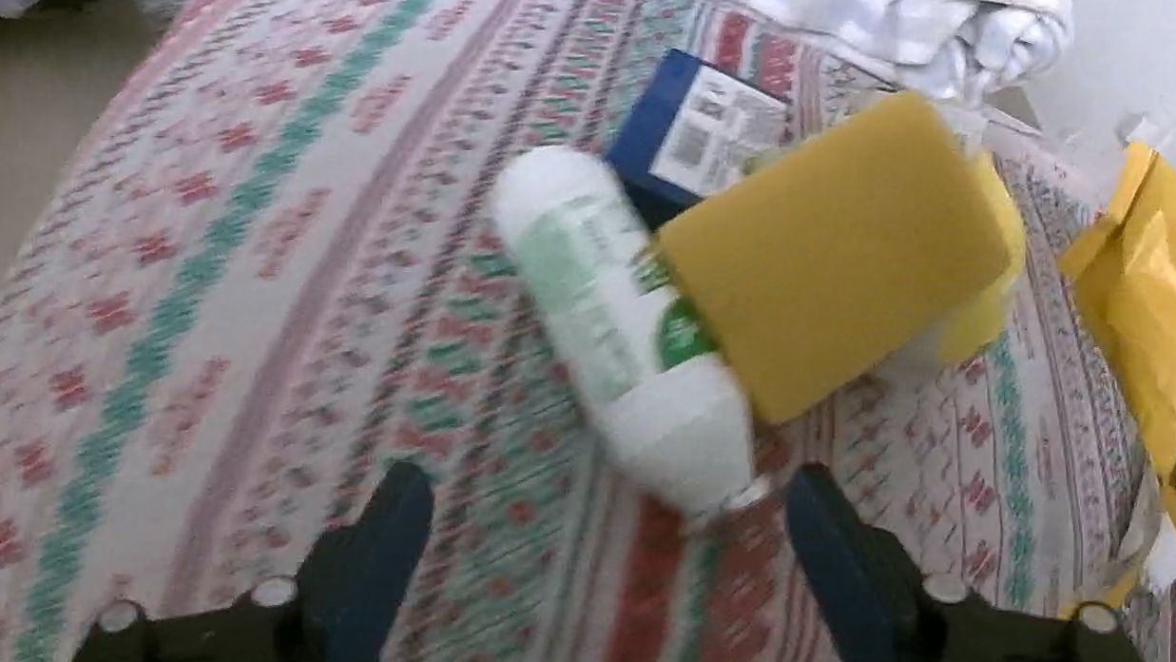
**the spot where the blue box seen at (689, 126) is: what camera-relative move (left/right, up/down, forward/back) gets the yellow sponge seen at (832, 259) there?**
Left 1.0 inches, up 2.2 inches and forward 2.7 inches.

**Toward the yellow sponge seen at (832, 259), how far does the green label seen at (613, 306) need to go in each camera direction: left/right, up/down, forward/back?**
Right 2.1 inches, up 0.5 inches and back 0.3 inches.

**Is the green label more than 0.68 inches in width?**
Yes.

